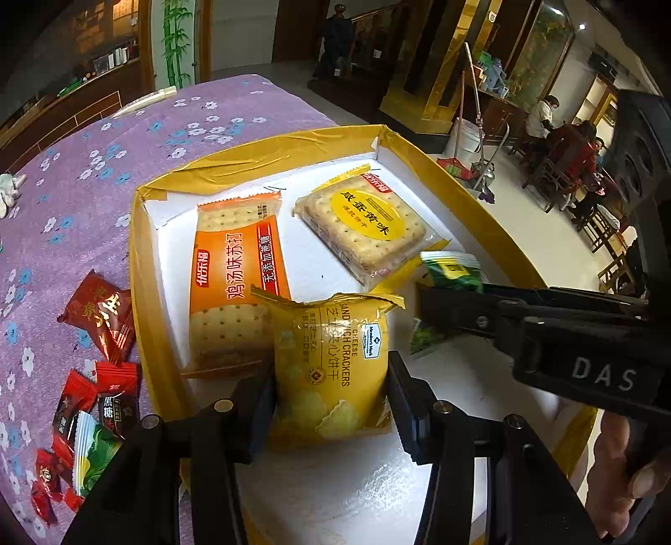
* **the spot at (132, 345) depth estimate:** 12.4 centimeters.
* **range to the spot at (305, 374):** 9.8 centimeters.
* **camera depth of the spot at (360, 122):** 197.9 centimeters.
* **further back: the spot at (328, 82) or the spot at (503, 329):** The spot at (328, 82).
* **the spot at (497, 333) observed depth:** 7.9 centimeters.
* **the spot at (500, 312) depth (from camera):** 7.8 centimeters.
